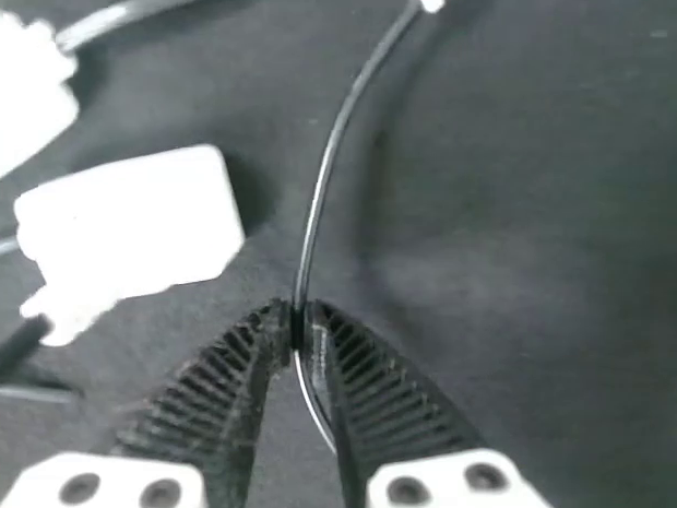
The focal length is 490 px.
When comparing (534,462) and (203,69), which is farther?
(534,462)

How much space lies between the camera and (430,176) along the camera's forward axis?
13.1 cm

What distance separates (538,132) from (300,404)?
0.107 m

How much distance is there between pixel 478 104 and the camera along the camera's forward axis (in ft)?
0.405

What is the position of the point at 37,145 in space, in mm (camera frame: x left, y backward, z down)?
(78, -127, -28)

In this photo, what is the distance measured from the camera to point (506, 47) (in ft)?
0.388

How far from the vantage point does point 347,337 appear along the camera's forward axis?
11.9 cm

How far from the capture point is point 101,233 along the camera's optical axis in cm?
12.1

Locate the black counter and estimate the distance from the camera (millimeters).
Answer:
[532,209], 134 millimeters

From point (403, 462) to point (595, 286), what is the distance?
0.090 metres

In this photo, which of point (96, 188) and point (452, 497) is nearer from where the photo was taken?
point (452, 497)

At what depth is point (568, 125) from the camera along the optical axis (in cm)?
12.5

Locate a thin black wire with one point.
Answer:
[327, 166]

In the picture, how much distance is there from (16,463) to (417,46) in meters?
0.190

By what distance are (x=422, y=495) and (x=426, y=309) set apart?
7.5cm

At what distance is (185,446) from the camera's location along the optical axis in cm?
8.4

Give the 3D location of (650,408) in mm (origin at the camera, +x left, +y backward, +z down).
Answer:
(-98, -158, 48)

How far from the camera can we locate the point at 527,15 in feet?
0.379

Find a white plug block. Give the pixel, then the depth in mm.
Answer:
(129, 236), 122 mm
